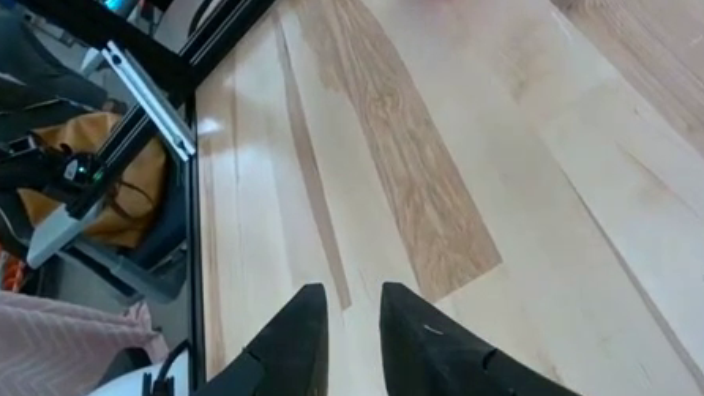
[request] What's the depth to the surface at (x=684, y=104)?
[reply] About 22.4 centimeters
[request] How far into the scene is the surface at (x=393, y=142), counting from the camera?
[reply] About 33.2 centimeters
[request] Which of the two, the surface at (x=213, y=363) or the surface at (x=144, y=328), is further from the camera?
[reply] The surface at (x=144, y=328)
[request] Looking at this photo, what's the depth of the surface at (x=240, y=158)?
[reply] About 45.8 centimeters
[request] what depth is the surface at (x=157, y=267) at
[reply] About 119.4 centimeters
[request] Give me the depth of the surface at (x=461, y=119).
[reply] About 30.2 centimeters
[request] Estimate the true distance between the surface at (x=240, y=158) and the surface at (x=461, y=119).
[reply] About 22.7 centimeters
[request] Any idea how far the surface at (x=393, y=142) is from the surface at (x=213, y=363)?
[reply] About 20.5 centimeters
